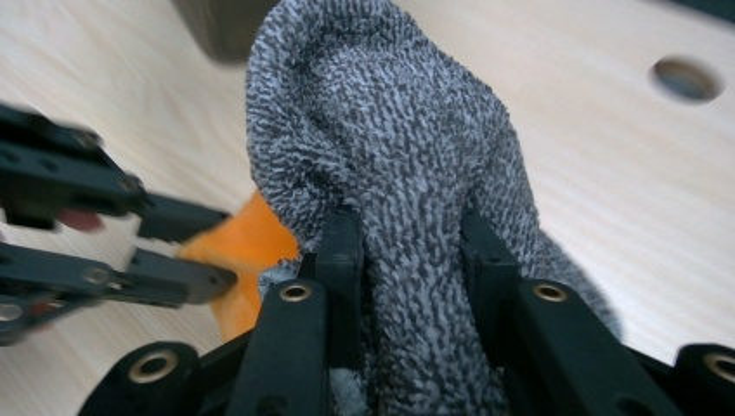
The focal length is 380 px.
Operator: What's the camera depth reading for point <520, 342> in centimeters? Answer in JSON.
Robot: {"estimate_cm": 6.4}
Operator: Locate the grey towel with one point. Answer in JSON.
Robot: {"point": [389, 130]}
